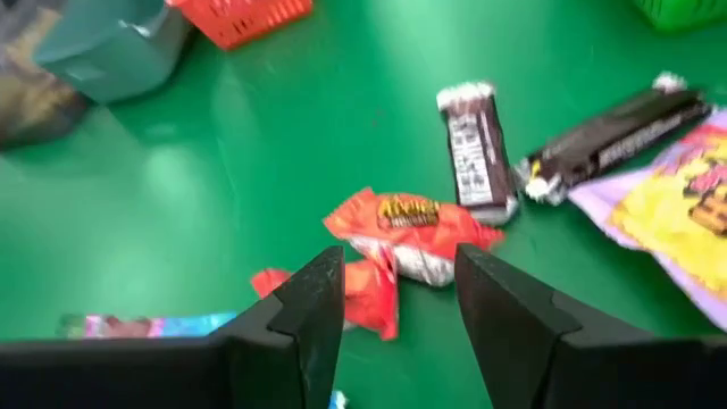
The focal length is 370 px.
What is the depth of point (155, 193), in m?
0.26
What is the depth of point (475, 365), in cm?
14.0
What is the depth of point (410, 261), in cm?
15.4
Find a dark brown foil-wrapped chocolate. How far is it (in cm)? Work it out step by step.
Pixel: (466, 101)
Endpoints: (451, 160), (504, 149)
Size in pixels = √((504 − 451)² + (160 − 149)²) = 54 px
True size ≈ 2.6 cm
Depth = focal length × true size / size in pixels = 370 × 2.6 / 54 = 17.8 cm
